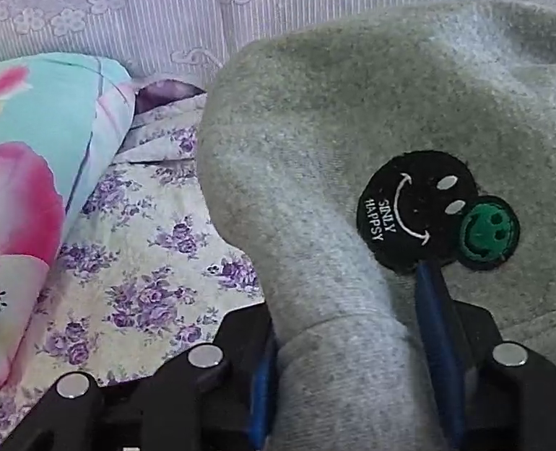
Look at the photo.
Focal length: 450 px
depth from camera for the point at x=10, y=45
Approximately 49.9 cm

Range to the bed seen at x=144, y=252?
Approximately 41.8 cm

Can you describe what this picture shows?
A black gripper is holding a grey garment with round smiley-face patches over a fabric surface printed with purple flowers.

how far away is the point at x=313, y=248 from the camera in this shot
Approximately 12.6 cm

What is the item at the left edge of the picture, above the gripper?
A teal-and-pink pillow or folded bedding

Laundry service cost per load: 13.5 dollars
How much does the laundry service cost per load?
The laundry service costs 13.5 dollars per load.

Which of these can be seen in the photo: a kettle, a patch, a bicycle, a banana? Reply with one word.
Patch

